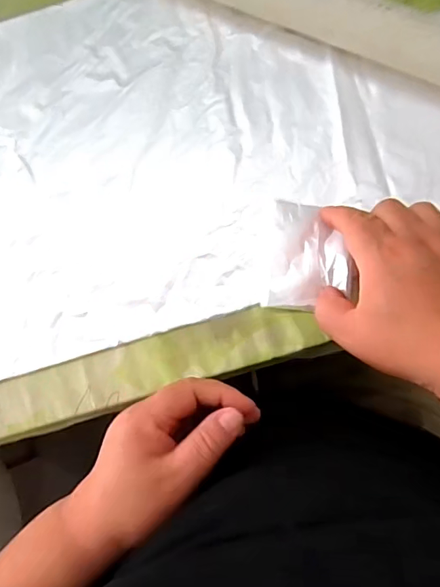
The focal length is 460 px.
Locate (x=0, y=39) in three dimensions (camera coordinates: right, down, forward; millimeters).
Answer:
(-195, -223, 417)

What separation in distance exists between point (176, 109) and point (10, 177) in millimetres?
151

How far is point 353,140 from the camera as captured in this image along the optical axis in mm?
374

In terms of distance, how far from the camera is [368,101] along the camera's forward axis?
0.379 meters

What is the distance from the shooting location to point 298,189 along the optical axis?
0.372 m

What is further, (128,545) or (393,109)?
(393,109)

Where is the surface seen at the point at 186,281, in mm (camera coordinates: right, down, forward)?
(-27, -9, 365)

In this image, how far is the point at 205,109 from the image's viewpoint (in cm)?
39.0

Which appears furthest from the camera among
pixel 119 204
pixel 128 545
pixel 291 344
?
pixel 119 204

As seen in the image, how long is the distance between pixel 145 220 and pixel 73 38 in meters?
0.180

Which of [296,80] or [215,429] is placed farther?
[296,80]

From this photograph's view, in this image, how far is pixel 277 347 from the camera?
0.347m

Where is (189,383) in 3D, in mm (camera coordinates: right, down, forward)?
(-20, 60, 298)

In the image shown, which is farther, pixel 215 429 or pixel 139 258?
pixel 139 258

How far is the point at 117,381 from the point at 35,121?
0.233 meters

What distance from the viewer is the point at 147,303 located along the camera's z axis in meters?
0.365

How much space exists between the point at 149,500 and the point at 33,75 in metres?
0.363

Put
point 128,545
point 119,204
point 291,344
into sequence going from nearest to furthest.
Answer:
1. point 128,545
2. point 291,344
3. point 119,204

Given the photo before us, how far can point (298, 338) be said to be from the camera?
13.66 inches

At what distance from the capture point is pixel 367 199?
1.192 feet

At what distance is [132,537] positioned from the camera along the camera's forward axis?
264 mm

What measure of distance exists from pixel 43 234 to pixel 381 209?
0.265 m

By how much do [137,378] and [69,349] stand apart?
0.198 ft
